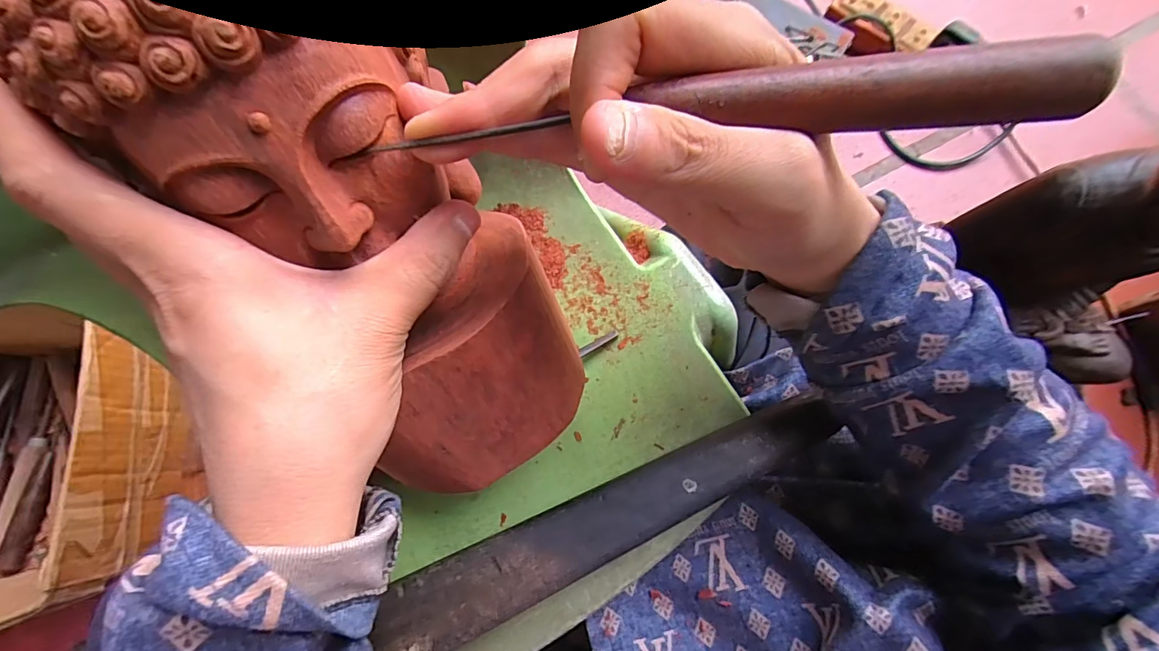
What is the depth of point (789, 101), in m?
0.127
